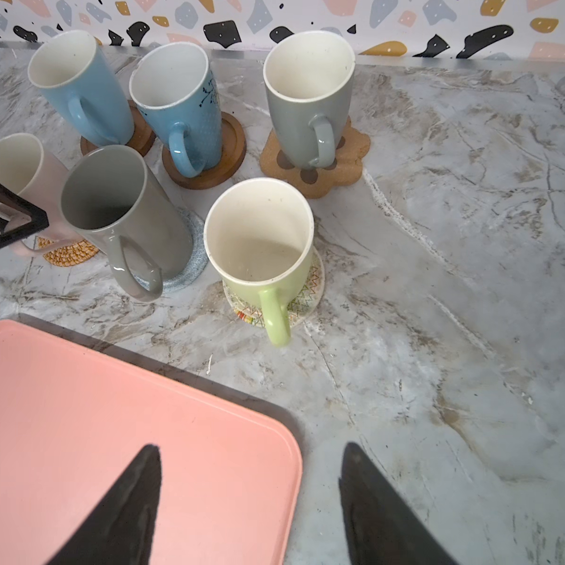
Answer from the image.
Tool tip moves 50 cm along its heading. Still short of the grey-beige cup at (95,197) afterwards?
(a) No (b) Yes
a
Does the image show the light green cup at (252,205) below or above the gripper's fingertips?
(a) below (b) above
b
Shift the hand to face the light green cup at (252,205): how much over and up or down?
Right 0.5 cm, up 1.9 cm.
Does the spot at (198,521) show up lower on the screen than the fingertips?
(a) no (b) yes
b
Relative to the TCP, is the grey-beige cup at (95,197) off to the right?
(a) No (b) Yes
a
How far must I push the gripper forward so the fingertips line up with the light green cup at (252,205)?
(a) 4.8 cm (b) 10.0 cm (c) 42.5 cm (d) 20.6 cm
d
